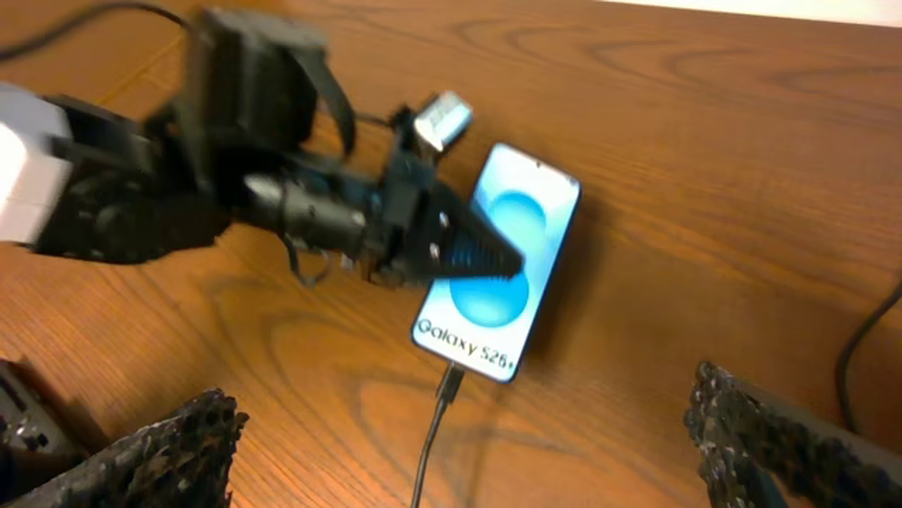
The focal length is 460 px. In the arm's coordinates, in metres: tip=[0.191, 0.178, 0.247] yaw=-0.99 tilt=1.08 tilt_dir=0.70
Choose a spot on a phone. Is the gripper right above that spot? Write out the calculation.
Phone: at (474, 322)
Spot straight below the gripper: below the image
Gap right in the image: about -0.020 m
Gap up in the image: about 0.111 m
Image right, in the arm's axes = (cos(yaw), sin(yaw)) = (cos(-0.99), sin(-0.99)) = (0.549, -0.836)
Image up, in the arm's axes = (-sin(yaw), cos(yaw)) = (0.836, 0.549)
Move = gap right * image right + gap up * image up = -0.020 * (0.549, -0.836) + 0.111 * (0.836, 0.549) = (0.082, 0.078) m
Goal = tip + move = (0.191, 0.178) + (0.082, 0.078) = (0.273, 0.256) m
Length of the move = sqrt(0.082^2 + 0.078^2) = 0.113 m
Lined up (within 0.02 m)? 0.113 >= 0.02, so no
